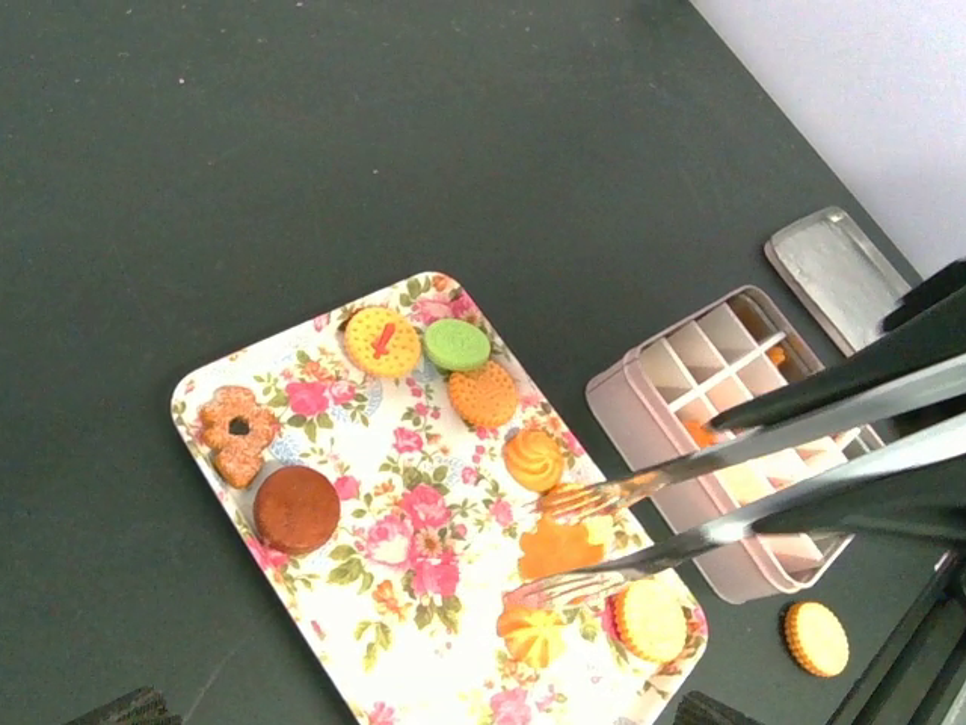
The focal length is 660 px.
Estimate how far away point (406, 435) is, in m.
0.396
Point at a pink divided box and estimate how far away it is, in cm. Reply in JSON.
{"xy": [702, 366], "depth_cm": 47.8}
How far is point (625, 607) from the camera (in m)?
0.390
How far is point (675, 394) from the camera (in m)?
0.455
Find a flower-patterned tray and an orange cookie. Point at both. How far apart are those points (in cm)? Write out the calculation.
Flower-patterned tray: pixel (391, 595), depth ≈ 34.7 cm
Orange cookie: pixel (480, 388), depth ≈ 42.1 cm
Difference in the image plane ≈ 12.0 cm
Depth difference = 42.1 − 34.7 = 7.4 cm
Total distance = √(difference in the image plane² + depth difference²) = √(12.0² + 7.4²) = 14.1 cm
